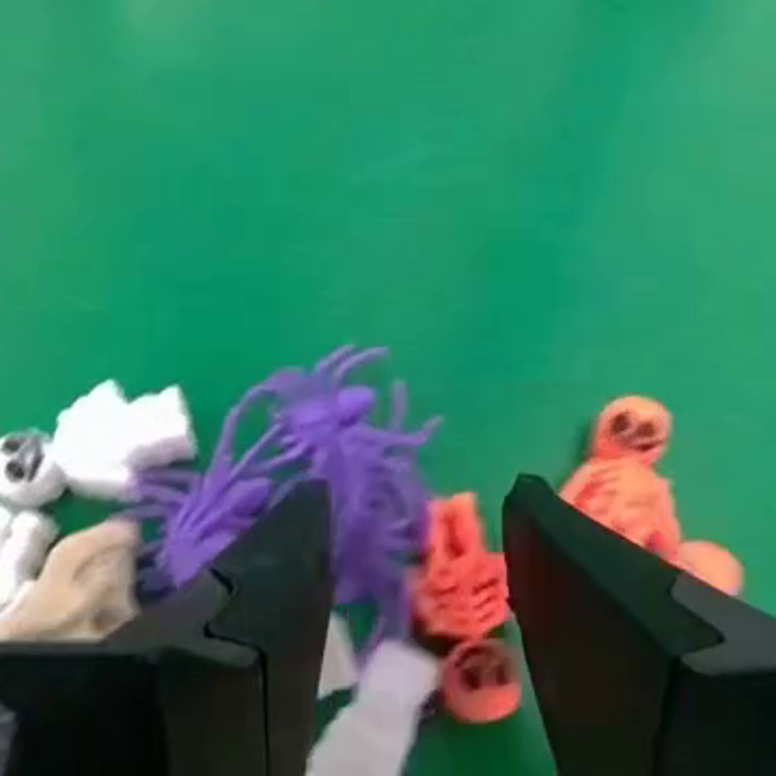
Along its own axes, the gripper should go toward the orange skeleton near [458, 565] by 0.3 inches to the right and 0.6 inches down.
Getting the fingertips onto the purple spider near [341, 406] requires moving 0.5 inches to the left, 0.2 inches up and 1.2 inches forward.
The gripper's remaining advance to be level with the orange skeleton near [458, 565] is 0.2 inches.
